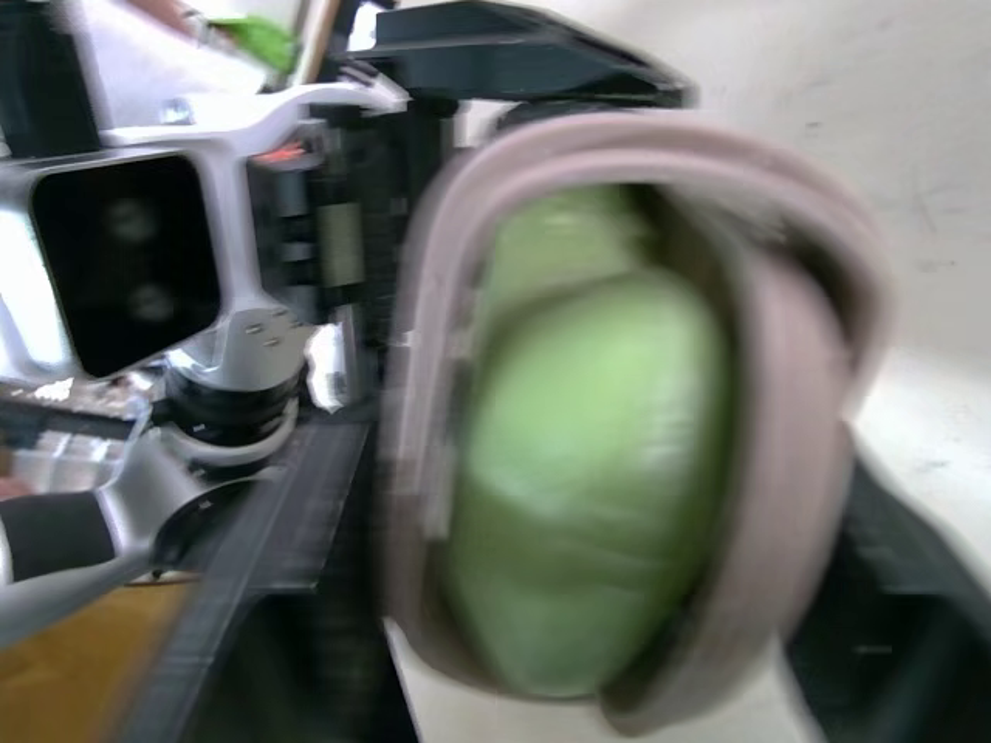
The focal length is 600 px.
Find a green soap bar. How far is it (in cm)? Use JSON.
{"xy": [586, 499], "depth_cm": 5.8}
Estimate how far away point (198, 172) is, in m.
0.121
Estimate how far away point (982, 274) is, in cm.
11.9
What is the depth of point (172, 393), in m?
0.275
